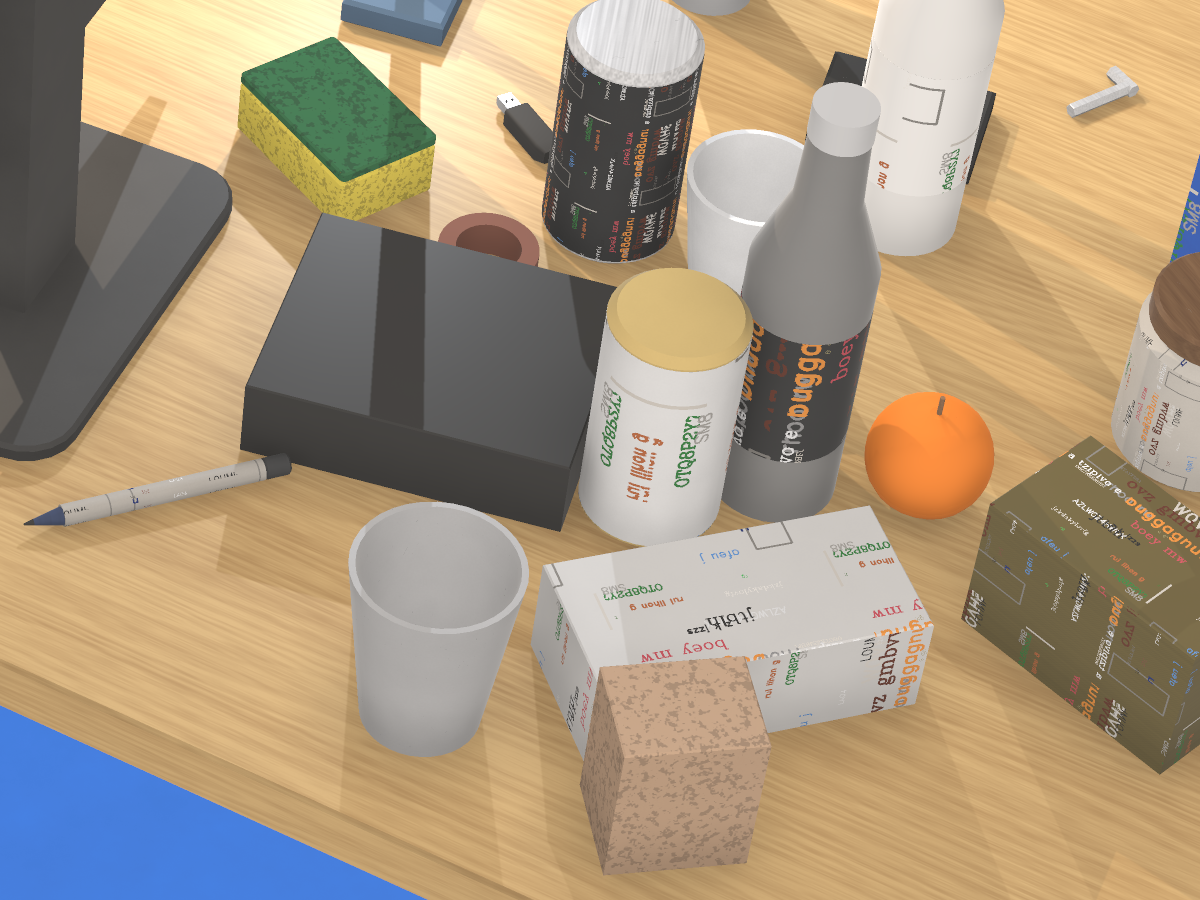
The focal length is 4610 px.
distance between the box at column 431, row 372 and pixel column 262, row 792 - 0.23 m
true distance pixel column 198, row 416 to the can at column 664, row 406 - 0.24 m
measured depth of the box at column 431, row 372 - 2.12 m
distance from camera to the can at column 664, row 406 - 2.05 m
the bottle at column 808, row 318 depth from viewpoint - 2.05 m
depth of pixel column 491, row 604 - 2.01 m
